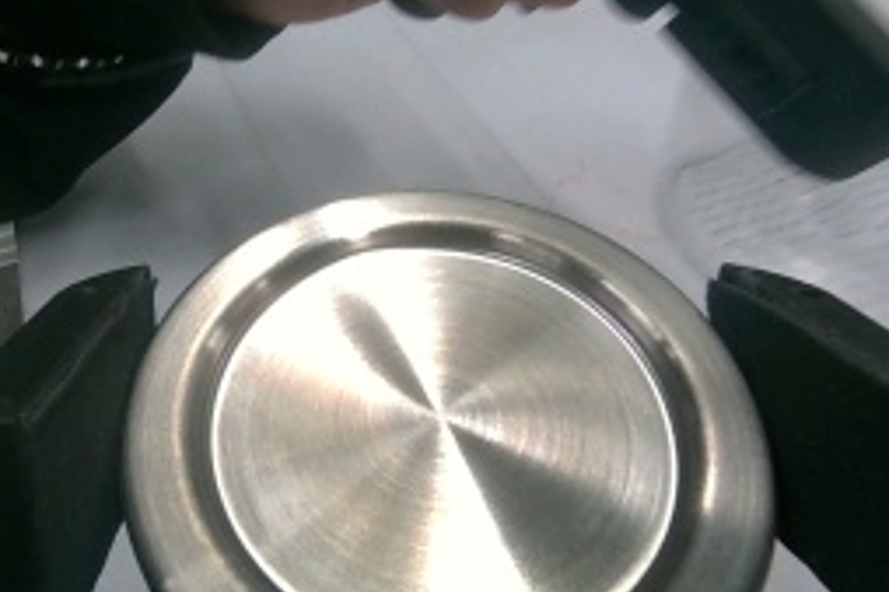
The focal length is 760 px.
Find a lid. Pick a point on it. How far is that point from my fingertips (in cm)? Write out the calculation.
Where the fingertips would meet: pixel (422, 313), depth ≈ 11.2 cm
Lid: pixel (449, 481), depth ≈ 7.2 cm
Ahead = object depth - fingertip depth = 7.2 - 11.2 = -4.0 cm
Right of the fingertips ≈ -0.1 cm
Down from the fingertips ≈ 1.4 cm
Total distance = sqrt(ahead^2 + right^2 + down^2) = sqrt((-4.0)^2 + (-0.1)^2 + 1.4^2) = 4.2 cm
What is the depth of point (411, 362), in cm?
8.0
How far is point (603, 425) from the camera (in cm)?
7.5
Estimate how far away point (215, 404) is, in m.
0.078
